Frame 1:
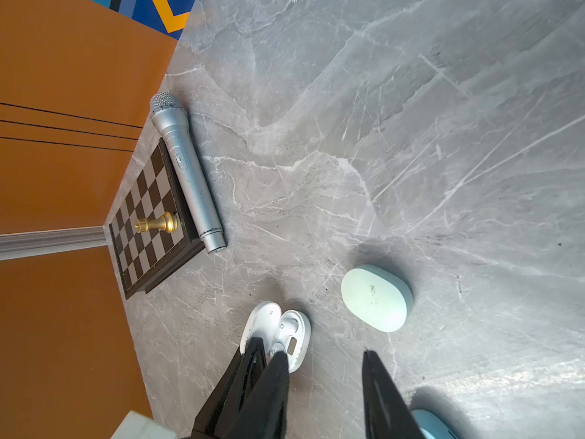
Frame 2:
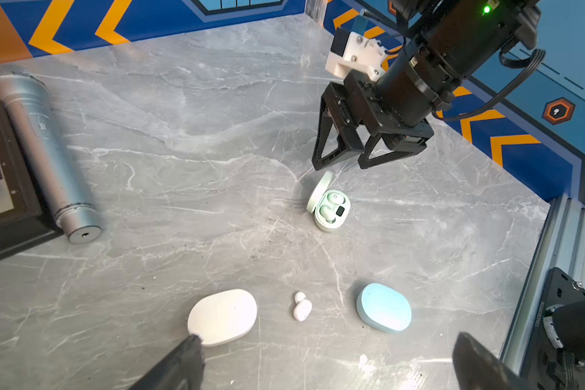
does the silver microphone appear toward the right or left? left
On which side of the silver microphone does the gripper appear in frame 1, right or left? right
